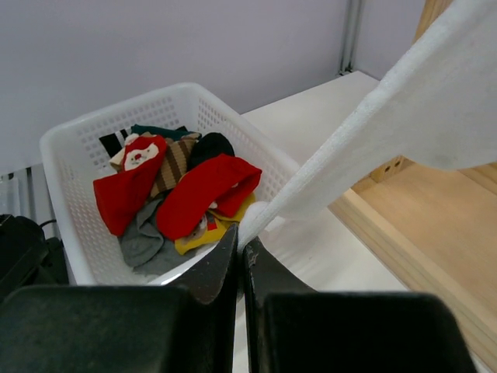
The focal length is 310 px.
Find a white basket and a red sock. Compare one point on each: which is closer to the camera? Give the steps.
White basket: pixel (74, 155), depth ≈ 47.9 cm
Red sock: pixel (210, 183), depth ≈ 39.8 cm
Comparison: 39.8 < 47.9
Closer to the camera: red sock
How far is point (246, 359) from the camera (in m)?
0.062
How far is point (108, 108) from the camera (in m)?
0.492
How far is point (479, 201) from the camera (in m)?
0.437
